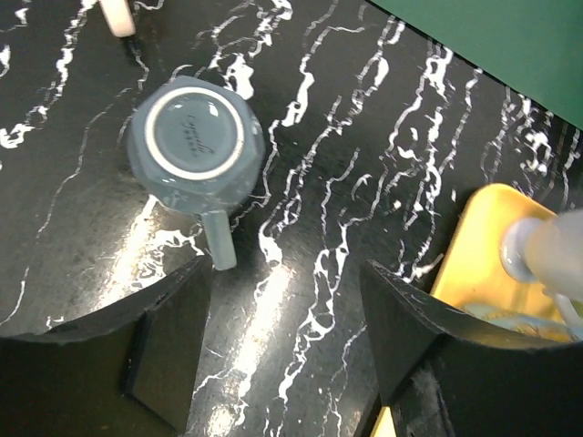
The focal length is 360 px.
Q: How far forward is the upside-down grey ceramic mug at (196, 141), measured from the fingertips along where the gripper points?
A: 62 millimeters.
Q: left or right for the upside-down grey ceramic mug at (196, 141)
A: Left.
